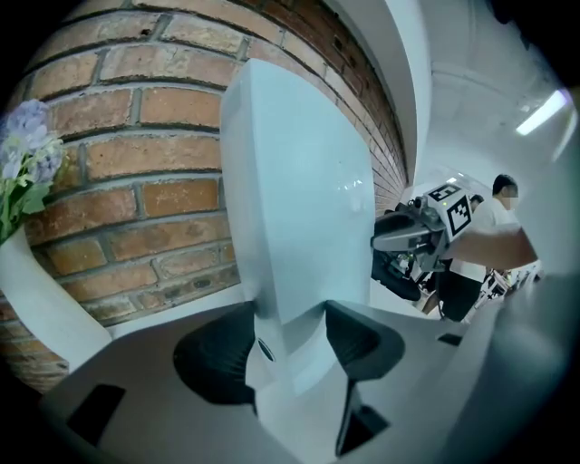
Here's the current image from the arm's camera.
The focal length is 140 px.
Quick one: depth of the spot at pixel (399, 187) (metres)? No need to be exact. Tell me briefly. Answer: About 1.57 m.
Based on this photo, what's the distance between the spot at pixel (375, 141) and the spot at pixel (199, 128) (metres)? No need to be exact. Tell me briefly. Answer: They're about 0.68 m apart.
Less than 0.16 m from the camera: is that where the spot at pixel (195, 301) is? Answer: nope
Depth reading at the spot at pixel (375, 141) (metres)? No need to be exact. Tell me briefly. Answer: 0.50 m from the camera.
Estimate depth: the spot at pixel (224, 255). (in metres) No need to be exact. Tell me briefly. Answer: 0.26 m, roughly.
